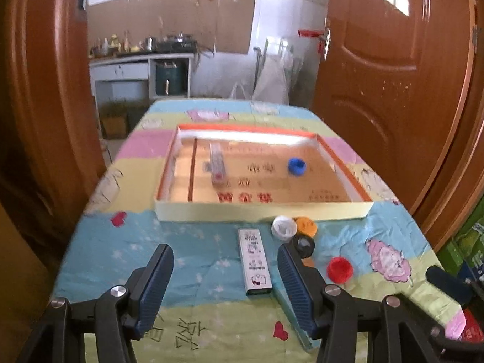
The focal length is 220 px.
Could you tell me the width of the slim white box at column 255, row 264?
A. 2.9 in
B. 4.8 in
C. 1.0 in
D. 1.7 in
C.
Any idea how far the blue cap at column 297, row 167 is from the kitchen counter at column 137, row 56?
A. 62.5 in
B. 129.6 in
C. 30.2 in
A.
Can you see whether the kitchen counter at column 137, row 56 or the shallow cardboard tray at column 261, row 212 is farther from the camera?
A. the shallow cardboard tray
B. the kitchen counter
B.
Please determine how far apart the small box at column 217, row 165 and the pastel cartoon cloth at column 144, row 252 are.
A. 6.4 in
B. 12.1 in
A.
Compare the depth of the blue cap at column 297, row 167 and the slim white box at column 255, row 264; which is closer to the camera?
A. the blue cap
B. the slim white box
B.
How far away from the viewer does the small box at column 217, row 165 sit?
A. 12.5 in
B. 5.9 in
A.
